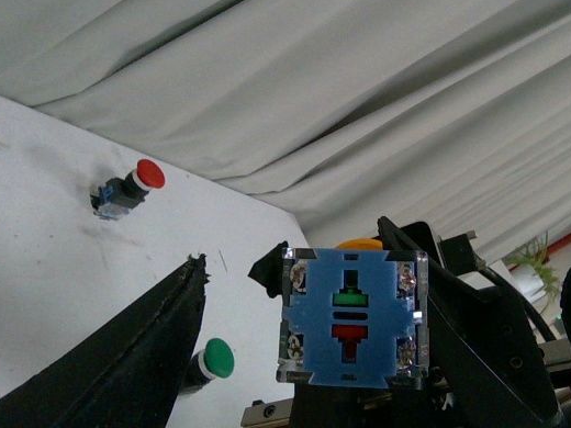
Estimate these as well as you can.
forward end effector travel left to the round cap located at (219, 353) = 0.20 m
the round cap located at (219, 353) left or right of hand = left
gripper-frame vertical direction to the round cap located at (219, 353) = down
